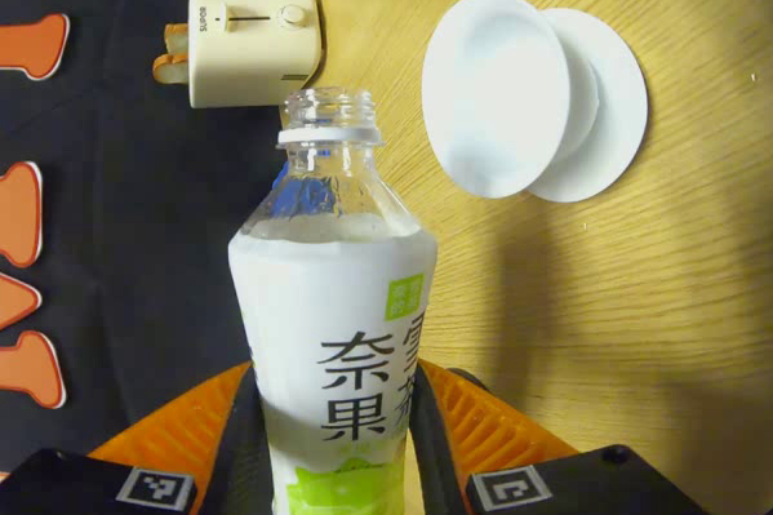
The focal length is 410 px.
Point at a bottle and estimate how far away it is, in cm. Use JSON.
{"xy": [333, 252], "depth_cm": 9.2}
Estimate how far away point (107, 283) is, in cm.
48.1
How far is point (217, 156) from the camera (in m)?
0.580
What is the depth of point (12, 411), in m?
0.368
